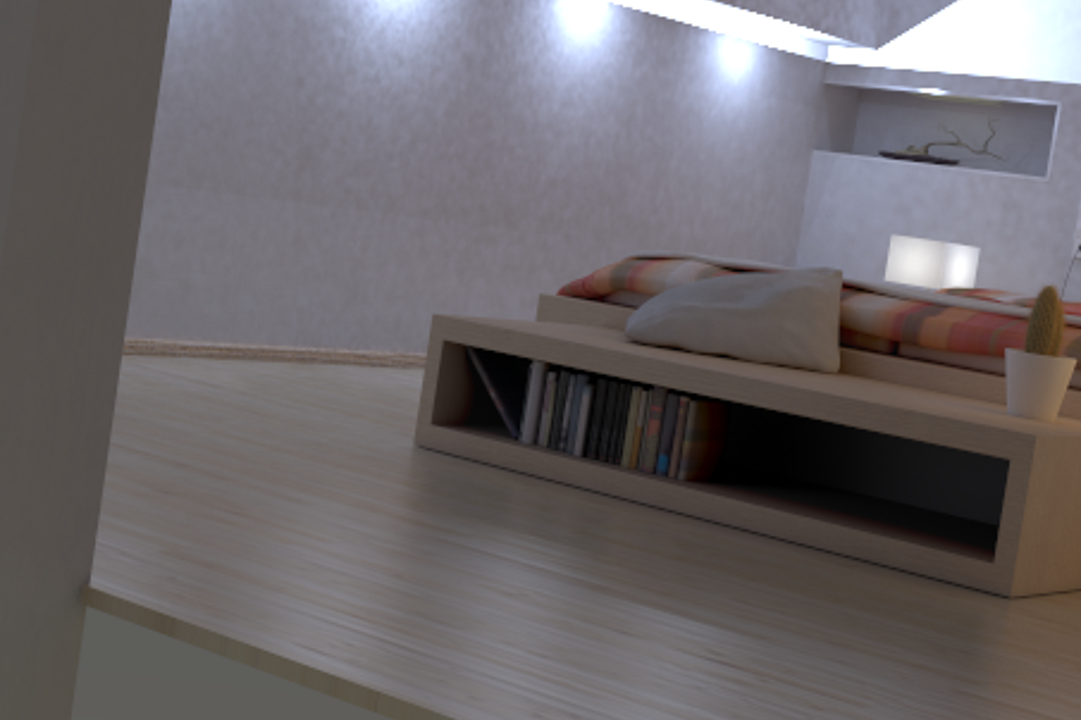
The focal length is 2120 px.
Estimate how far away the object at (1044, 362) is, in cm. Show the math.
Edges: (1046, 285), (1046, 422)
True span ≈ 28.0 cm
Span in the image = 422 − 285 = 137 px
Depth = focal length × true span / span in the image = 2120 × 28.0 / 137 = 433.3 cm
